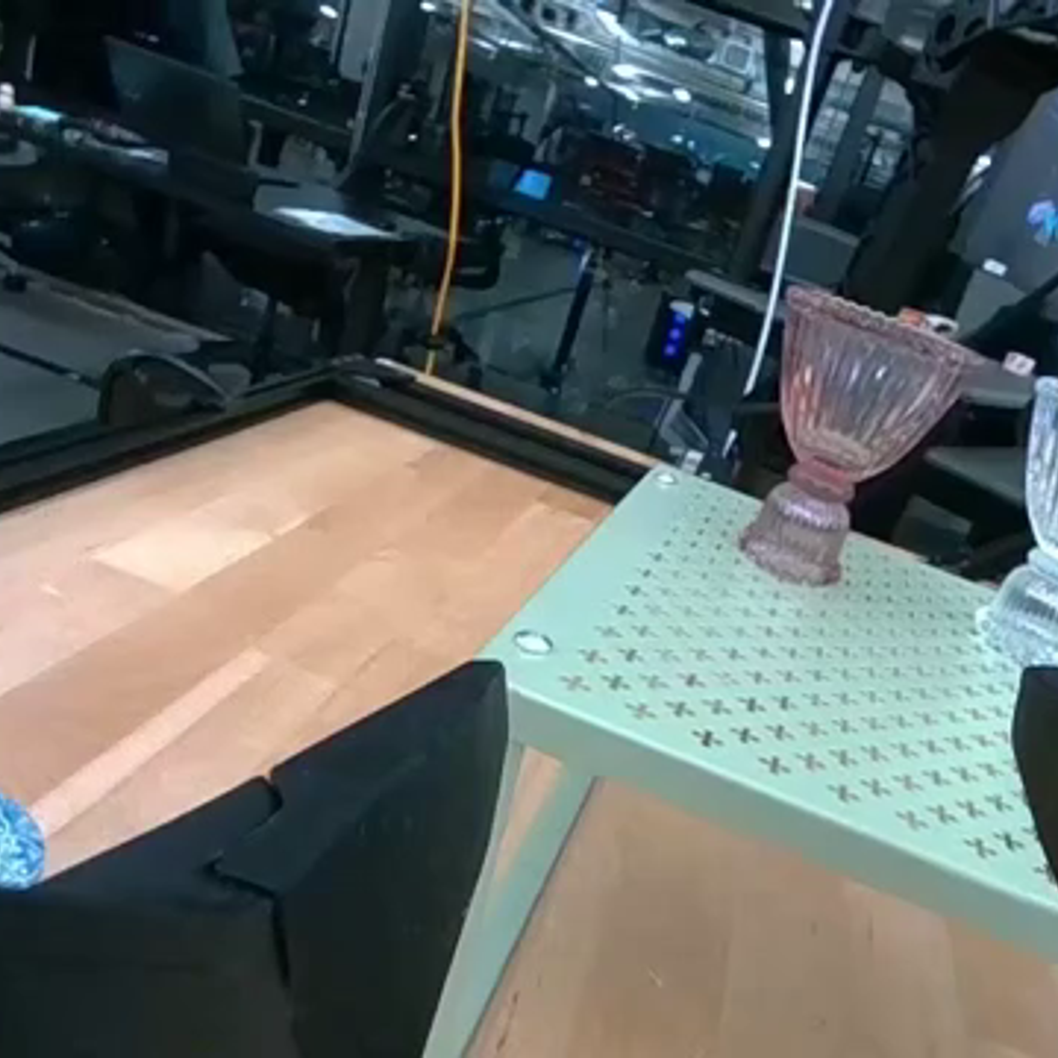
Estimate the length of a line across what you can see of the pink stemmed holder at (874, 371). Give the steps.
Physical span ≈ 9.2 cm
Edges: (786, 580), (886, 316)
Apparent span = √((886 − 786)² + (580 − 316)²) = 282 px
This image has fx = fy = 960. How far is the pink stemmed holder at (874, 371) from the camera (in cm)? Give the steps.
Depth = focal length × physical span / apparent span = 960 × 9.2 / 282 = 31.3 cm
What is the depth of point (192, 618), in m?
0.43
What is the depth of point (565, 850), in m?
0.37
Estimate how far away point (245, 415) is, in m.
0.66
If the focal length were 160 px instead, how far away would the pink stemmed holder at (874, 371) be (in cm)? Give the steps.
Depth = focal length × physical span / apparent span = 160 × 9.2 / 282 = 5.2 cm
